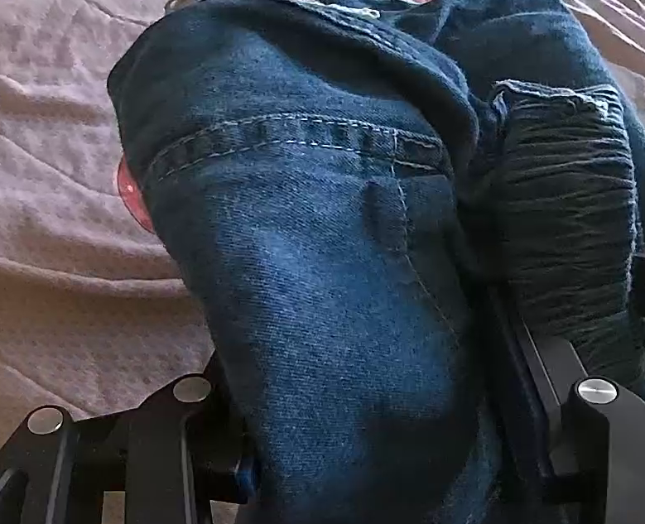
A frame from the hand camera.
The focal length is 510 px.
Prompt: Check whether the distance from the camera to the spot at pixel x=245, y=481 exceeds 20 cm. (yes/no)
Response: no

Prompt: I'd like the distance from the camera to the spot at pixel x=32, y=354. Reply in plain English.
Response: From the viewpoint of this photo, the spot at pixel x=32, y=354 is 17.0 cm away.

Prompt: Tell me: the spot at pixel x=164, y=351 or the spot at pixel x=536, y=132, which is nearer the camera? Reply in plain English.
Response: Depth-wise, of the spot at pixel x=164, y=351 and the spot at pixel x=536, y=132, the nearer is the spot at pixel x=536, y=132.

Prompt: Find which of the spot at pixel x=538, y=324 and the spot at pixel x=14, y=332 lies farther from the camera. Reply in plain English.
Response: From the camera's viewpoint, the farther of the spot at pixel x=538, y=324 and the spot at pixel x=14, y=332 is the spot at pixel x=14, y=332.

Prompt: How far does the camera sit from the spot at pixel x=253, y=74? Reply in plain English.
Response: Along the camera's viewing axis, the spot at pixel x=253, y=74 is 10.0 cm out.

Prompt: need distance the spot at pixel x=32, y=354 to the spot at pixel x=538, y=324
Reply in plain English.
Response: Taking depth into account, the spot at pixel x=32, y=354 and the spot at pixel x=538, y=324 are 17.2 cm apart.

